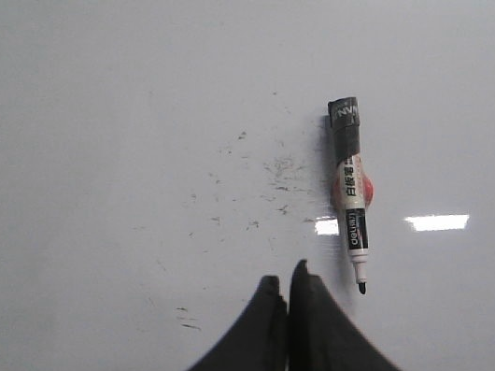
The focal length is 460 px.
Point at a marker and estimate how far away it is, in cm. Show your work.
Position in the image: (353, 189)
Opposite edges: (347, 97), (357, 284)
Span in the image = √((357 − 347)² + (284 − 97)²) = 187 px
Physical span ≈ 13.1 cm
Distance = focal length × physical span / span in the image = 460 × 13.1 / 187 = 32.2 cm
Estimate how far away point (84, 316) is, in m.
0.33
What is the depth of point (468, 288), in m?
0.34
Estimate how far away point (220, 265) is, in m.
0.34
